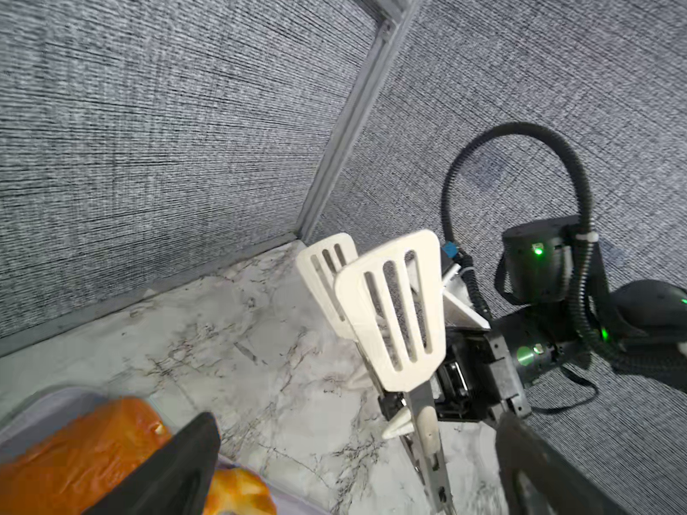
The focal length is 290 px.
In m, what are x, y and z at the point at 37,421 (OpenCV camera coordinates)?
(-0.295, 0.148, 0.287)

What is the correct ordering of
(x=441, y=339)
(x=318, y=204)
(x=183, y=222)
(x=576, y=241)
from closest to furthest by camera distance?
(x=441, y=339)
(x=576, y=241)
(x=183, y=222)
(x=318, y=204)

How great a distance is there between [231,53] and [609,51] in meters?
0.517

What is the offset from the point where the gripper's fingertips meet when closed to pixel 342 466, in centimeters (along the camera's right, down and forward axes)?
(-0.3, 21.2, 29.2)

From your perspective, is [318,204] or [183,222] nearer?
[183,222]

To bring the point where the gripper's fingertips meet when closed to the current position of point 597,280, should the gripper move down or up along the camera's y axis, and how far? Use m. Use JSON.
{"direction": "up", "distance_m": 0.035}

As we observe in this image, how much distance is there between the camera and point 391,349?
0.538ft

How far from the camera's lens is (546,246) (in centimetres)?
23.1

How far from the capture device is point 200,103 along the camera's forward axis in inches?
14.51

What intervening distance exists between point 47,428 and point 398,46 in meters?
0.694

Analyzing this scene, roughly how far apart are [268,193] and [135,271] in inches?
10.16

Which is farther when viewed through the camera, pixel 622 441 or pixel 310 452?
pixel 622 441

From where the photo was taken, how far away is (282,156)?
55.1 centimetres

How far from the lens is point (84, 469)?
0.247 meters

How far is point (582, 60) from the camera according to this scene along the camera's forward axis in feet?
1.372

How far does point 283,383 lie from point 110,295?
0.271 m

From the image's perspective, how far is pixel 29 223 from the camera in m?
0.307

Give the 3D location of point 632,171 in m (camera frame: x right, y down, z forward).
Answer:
(0.436, -0.121, 0.420)

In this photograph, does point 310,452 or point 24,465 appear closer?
point 24,465

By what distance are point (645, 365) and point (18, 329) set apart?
0.623 m

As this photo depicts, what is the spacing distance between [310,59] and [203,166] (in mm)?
225

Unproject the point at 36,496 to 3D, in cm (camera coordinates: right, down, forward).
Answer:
(-24.2, 17.6, 23.4)

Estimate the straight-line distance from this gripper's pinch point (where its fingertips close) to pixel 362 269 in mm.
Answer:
64

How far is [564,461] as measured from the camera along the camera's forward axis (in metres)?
0.069

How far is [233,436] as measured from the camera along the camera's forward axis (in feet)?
1.159

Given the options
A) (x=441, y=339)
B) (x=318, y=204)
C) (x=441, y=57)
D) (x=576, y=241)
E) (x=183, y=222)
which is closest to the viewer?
(x=441, y=339)

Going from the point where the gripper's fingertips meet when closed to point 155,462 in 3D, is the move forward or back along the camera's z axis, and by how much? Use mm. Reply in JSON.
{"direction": "back", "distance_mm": 22}
